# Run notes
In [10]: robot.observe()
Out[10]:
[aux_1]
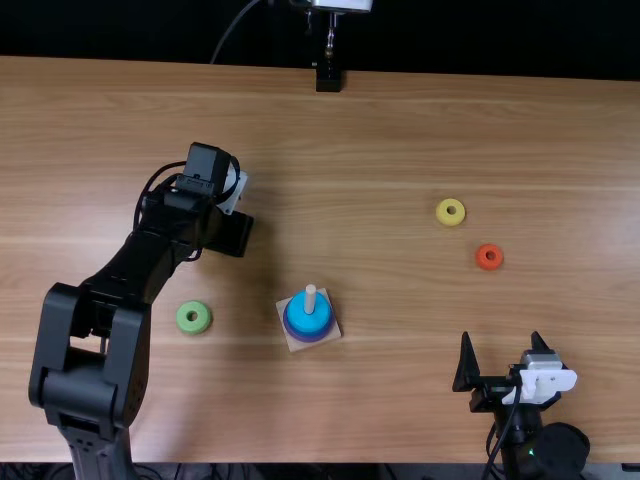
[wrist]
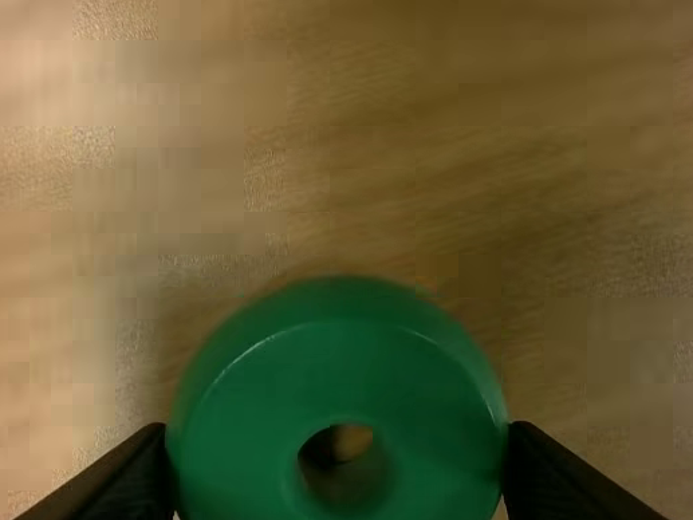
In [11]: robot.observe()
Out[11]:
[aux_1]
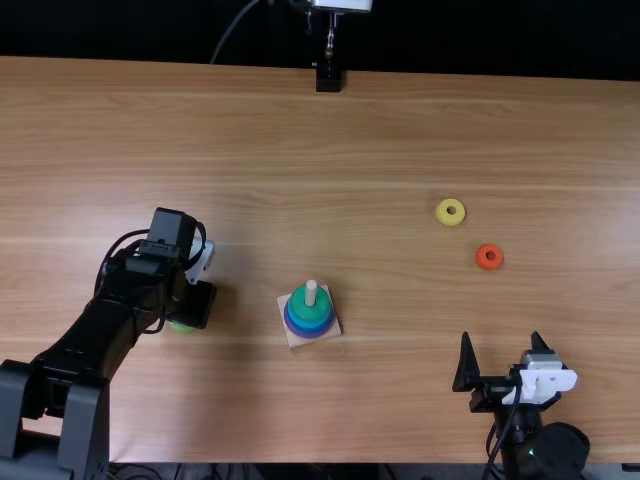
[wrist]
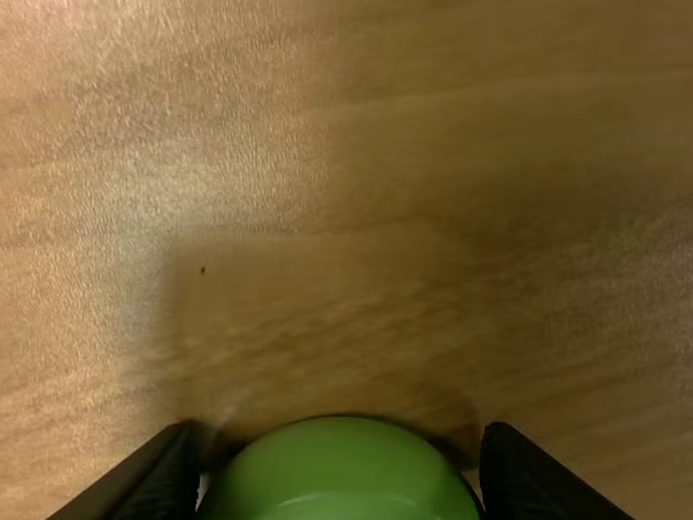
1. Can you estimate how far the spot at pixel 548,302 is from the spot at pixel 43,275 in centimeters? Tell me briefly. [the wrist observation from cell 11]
Around 8.3 cm.
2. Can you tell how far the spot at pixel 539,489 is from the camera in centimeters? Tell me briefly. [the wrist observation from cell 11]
I'd say 6.6 cm.
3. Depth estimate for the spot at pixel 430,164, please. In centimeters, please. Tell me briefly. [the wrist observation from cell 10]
The camera is 9.3 cm from the spot at pixel 430,164.
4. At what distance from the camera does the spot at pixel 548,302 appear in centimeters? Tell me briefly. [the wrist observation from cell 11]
Somewhere near 8.9 cm.
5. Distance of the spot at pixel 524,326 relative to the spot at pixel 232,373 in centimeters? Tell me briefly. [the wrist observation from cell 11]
The distance is about 5.1 cm.
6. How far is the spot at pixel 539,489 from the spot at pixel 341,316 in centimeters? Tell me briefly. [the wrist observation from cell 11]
I'd say 3.9 cm.
